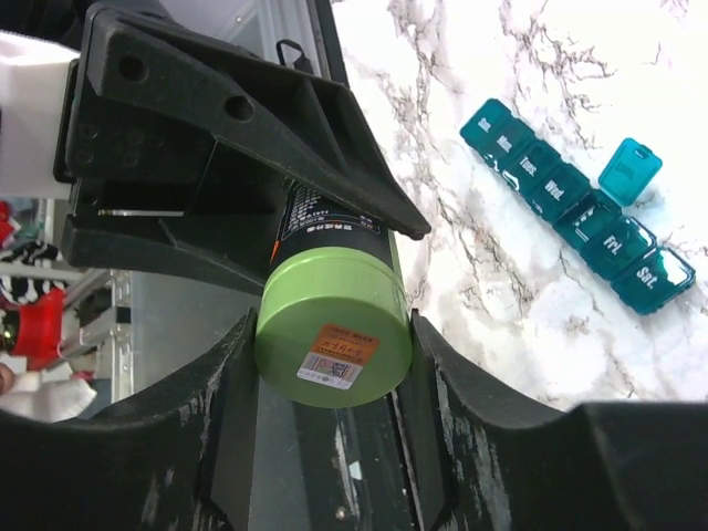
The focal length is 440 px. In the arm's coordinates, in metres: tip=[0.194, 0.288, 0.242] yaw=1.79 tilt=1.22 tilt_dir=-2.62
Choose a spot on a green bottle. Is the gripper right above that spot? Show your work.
Green bottle: pixel (333, 331)
Where the gripper would land: (542, 348)
Error right in the picture: about 0.014 m, after correcting for the viewing angle (in raw pixels, the point is left of the landing spot)
Error up in the picture: about -0.004 m
Picture right, in the arm's axes = (cos(yaw), sin(yaw)) = (cos(1.79), sin(1.79)) = (-0.217, 0.976)
Picture up, in the arm's axes = (-sin(yaw), cos(yaw)) = (-0.976, -0.217)
Move = error right * picture right + error up * picture up = 0.014 * (-0.217, 0.976) + (-0.004) * (-0.976, -0.217) = (0.001, 0.015) m
Target = tip + move = (0.194, 0.288) + (0.001, 0.015) = (0.195, 0.303) m
Distance to move = sqrt(0.001^2 + 0.015^2) = 0.015 m
Lined up (within 0.02 m)? 0.015 < 0.02, so yes
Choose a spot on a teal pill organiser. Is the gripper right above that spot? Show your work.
Teal pill organiser: pixel (633, 166)
Where the gripper would land: (542, 348)
Error right in the picture: about 0.080 m
Error up in the picture: about 0.105 m
Picture right, in the arm's axes = (cos(yaw), sin(yaw)) = (cos(1.79), sin(1.79)) = (-0.217, 0.976)
Picture up, in the arm's axes = (-sin(yaw), cos(yaw)) = (-0.976, -0.217)
Move = error right * picture right + error up * picture up = 0.080 * (-0.217, 0.976) + 0.105 * (-0.976, -0.217) = (-0.120, 0.055) m
Target = tip + move = (0.194, 0.288) + (-0.120, 0.055) = (0.074, 0.343) m
Distance to move = sqrt((-0.120)^2 + 0.055^2) = 0.132 m
Lined up (within 0.02 m)? 0.132 >= 0.02, so no
